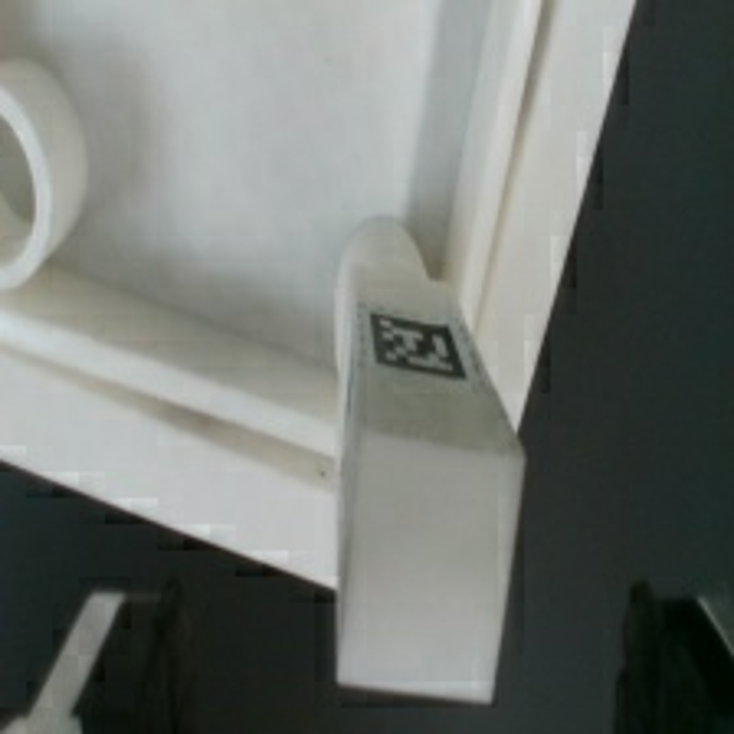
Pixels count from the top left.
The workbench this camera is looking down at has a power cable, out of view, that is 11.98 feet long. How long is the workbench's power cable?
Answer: The power cable is 11.98 feet long.
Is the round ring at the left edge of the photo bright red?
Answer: No, the ring is white.
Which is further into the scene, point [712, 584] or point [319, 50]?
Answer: Point [712, 584].
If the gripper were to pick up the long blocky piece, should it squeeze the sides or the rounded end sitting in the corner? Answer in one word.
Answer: Sides
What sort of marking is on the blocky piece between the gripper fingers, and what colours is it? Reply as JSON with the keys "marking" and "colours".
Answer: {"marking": "square pixel-like code tag", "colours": ["black", "white"]}
